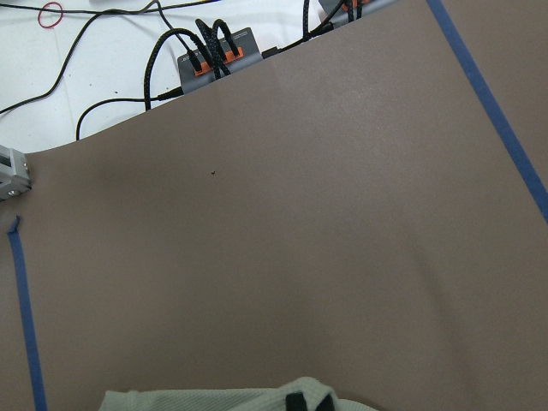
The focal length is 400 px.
- Pixel x=343, y=92 and pixel x=21, y=174: distance (inches)? No need to be exact. Tell me briefly.
- Approximately 11 in.
- pixel x=451, y=56 further than 6 in from cam
True or false?
- true
- what is distance of pixel x=343, y=92 to the camera
I need it in inches. No need to be exact. Tell me briefly.
- Roughly 13 in from the viewpoint.
- Which sits further from the lens, pixel x=186, y=130 or pixel x=443, y=246? Answer in a sentence.
- Pixel x=186, y=130, it's more distant.
- Depth to pixel x=94, y=38, please. I need it in inches. No need to be exact. Tell me briefly.
- Looks like 20 in.
- How far is pixel x=21, y=174 from where the picture was taken (inches)? No need to be exact. Tell me briefly.
- Around 13 in.
